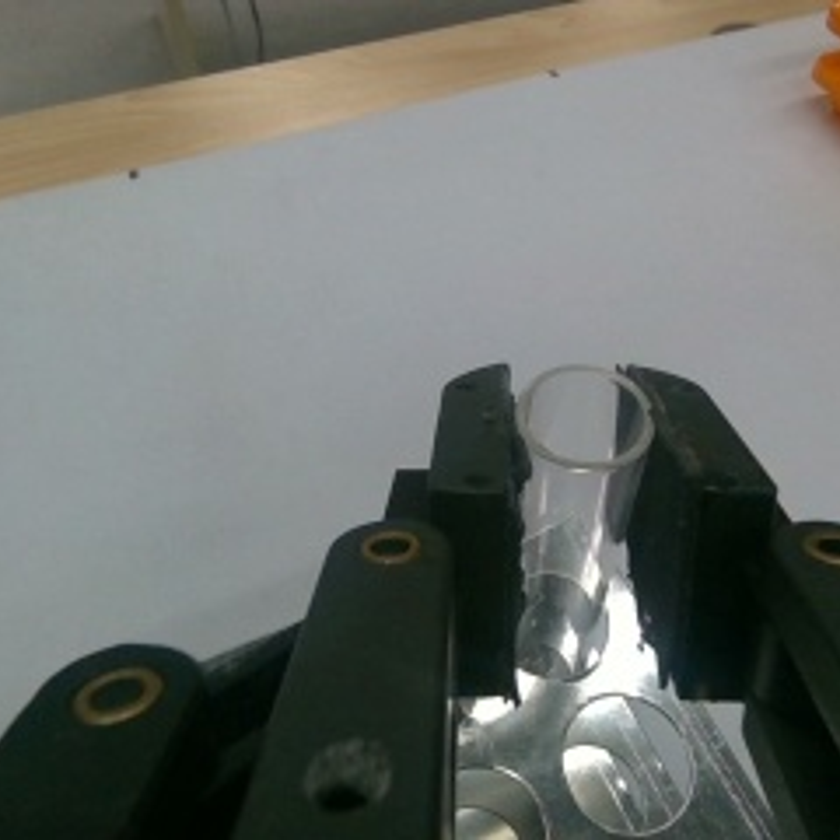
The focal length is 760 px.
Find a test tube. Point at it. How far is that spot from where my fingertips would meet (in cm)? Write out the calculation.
Where the fingertips would meet: pixel (558, 463), depth ≈ 11.2 cm
Test tube: pixel (586, 428), depth ≈ 10.4 cm
Ahead = object depth - fingertip depth = 10.4 - 11.2 = -0.8 cm
Right of the fingertips ≈ 0.3 cm
Down from the fingertips ≈ -0.5 cm
Total distance = sqrt(ahead^2 + right^2 + down^2) = sqrt((-0.8)^2 + 0.3^2 + (-0.5)^2) = 1.0 cm
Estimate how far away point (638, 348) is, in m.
0.259
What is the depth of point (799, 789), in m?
0.068
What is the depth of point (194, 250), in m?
0.280
